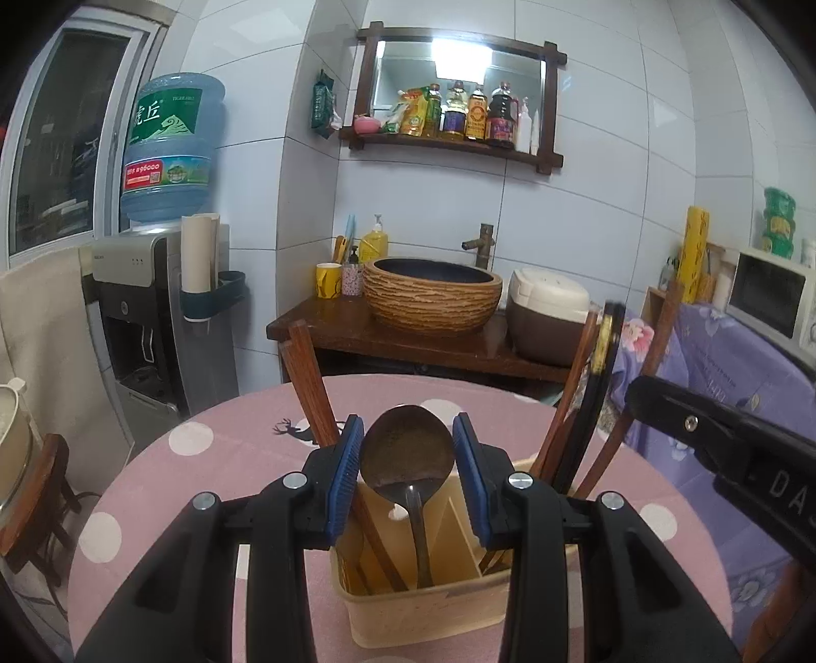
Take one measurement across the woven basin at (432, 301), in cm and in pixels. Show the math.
True span ≈ 35.6 cm
Edge pixels: (361, 291), (498, 306)
Span in the image = sqrt((498 - 361)^2 + (306 - 291)^2) = 138 px
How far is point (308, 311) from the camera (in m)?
0.865
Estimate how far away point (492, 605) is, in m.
0.138
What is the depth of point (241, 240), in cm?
72.5
